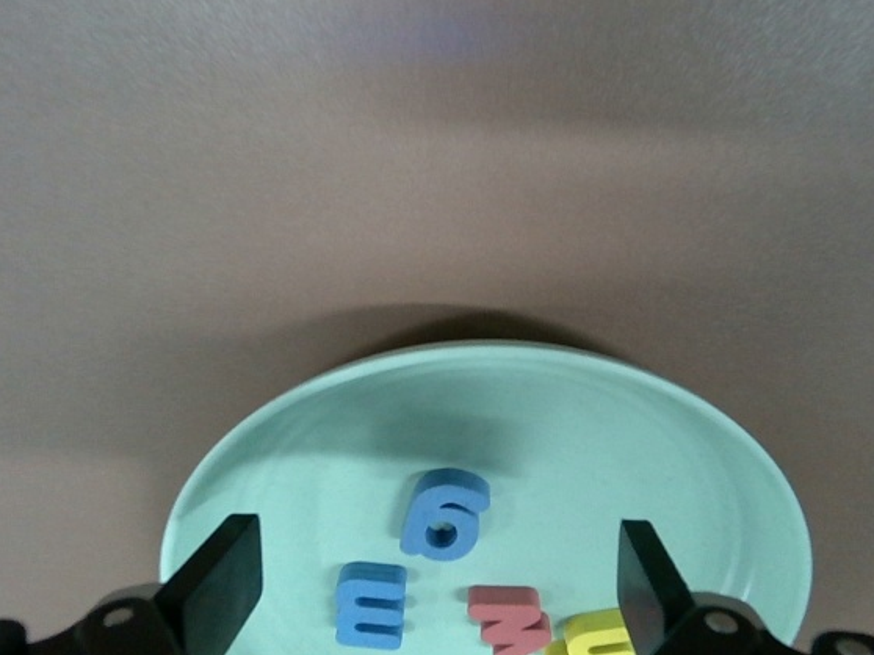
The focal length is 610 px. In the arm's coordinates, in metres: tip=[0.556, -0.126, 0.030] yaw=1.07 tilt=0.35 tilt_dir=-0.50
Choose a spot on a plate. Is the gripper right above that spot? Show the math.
Plate: pixel (585, 442)
Going straight down, the gripper lands at: (445, 489)
Offset right in the picture: about 0.044 m
Offset up in the picture: about 0.011 m
Picture right, in the arm's axes = (cos(yaw), sin(yaw)) = (cos(1.07), sin(1.07)) = (0.480, 0.877)
Picture up, in the arm's axes = (-sin(yaw), cos(yaw)) = (-0.877, 0.480)
Move = offset right * picture right + offset up * picture up = 0.044 * (0.480, 0.877) + 0.011 * (-0.877, 0.480) = (0.011, 0.044) m
Target = tip + move = (0.556, -0.126) + (0.011, 0.044) = (0.567, -0.082) m
Length of the move = sqrt(0.011^2 + 0.044^2) = 0.045 m
Lined up (within 0.02 m)? 0.045 >= 0.02, so no
